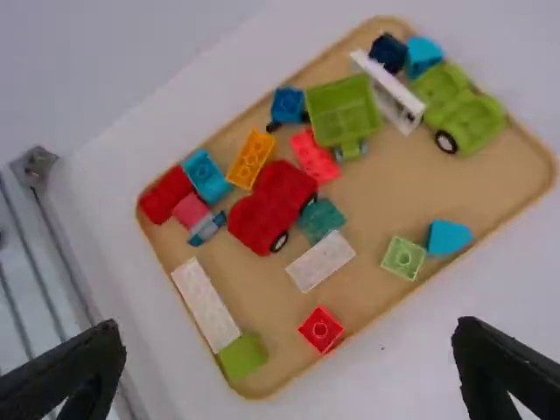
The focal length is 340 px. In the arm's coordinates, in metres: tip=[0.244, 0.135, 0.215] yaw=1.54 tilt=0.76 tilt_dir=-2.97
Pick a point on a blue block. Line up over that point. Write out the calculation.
Blue block: pixel (448, 236)
Spot straight below the gripper: (334, 320)
Gap right in the picture: about 0.103 m
Gap up in the picture: about 0.070 m
Picture right, in the arm's axes = (cos(yaw), sin(yaw)) = (cos(1.54), sin(1.54)) = (0.031, 1.000)
Picture up, in the arm's axes = (-sin(yaw), cos(yaw)) = (-1.000, 0.031)
Move = gap right * picture right + gap up * picture up = 0.103 * (0.031, 1.000) + 0.070 * (-1.000, 0.031) = (-0.067, 0.105) m
Target = tip + move = (0.244, 0.135) + (-0.067, 0.105) = (0.177, 0.240) m
Distance to move = sqrt((-0.067)^2 + 0.105^2) = 0.125 m
Lined up already (within 0.02 m)? 0.125 >= 0.02, so no
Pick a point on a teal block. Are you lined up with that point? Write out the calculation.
Teal block: pixel (321, 218)
Spot straight below the gripper: (334, 320)
Gap right in the picture: about -0.010 m
Gap up in the picture: about 0.098 m
Picture right, in the arm's axes = (cos(yaw), sin(yaw)) = (cos(1.54), sin(1.54)) = (0.031, 1.000)
Picture up, in the arm's axes = (-sin(yaw), cos(yaw)) = (-1.000, 0.031)
Move = gap right * picture right + gap up * picture up = -0.010 * (0.031, 1.000) + 0.098 * (-1.000, 0.031) = (-0.098, -0.007) m
Target = tip + move = (0.244, 0.135) + (-0.098, -0.007) = (0.146, 0.128) m
Distance to move = sqrt((-0.098)^2 + (-0.007)^2) = 0.098 m
Lined up (within 0.02 m)? 0.098 >= 0.02, so no
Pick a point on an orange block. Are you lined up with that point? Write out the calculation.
Orange block: pixel (243, 171)
Spot straight below the gripper: (334, 320)
Gap right in the picture: about -0.091 m
Gap up in the picture: about 0.152 m
Picture right, in the arm's axes = (cos(yaw), sin(yaw)) = (cos(1.54), sin(1.54)) = (0.031, 1.000)
Picture up, in the arm's axes = (-sin(yaw), cos(yaw)) = (-1.000, 0.031)
Move = gap right * picture right + gap up * picture up = -0.091 * (0.031, 1.000) + 0.152 * (-1.000, 0.031) = (-0.155, -0.086) m
Target = tip + move = (0.244, 0.135) + (-0.155, -0.086) = (0.089, 0.049) m
Distance to move = sqrt((-0.155)^2 + (-0.086)^2) = 0.177 m
Lined up (within 0.02 m)? 0.177 >= 0.02, so no
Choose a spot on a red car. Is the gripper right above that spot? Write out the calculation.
Red car: pixel (261, 218)
Spot straight below the gripper: (334, 320)
Gap right in the picture: about -0.070 m
Gap up in the picture: about 0.099 m
Picture right, in the arm's axes = (cos(yaw), sin(yaw)) = (cos(1.54), sin(1.54)) = (0.031, 1.000)
Picture up, in the arm's axes = (-sin(yaw), cos(yaw)) = (-1.000, 0.031)
Move = gap right * picture right + gap up * picture up = -0.070 * (0.031, 1.000) + 0.099 * (-1.000, 0.031) = (-0.101, -0.067) m
Target = tip + move = (0.244, 0.135) + (-0.101, -0.067) = (0.143, 0.068) m
Distance to move = sqrt((-0.101)^2 + (-0.067)^2) = 0.121 m
Lined up (within 0.02 m)? 0.121 >= 0.02, so no
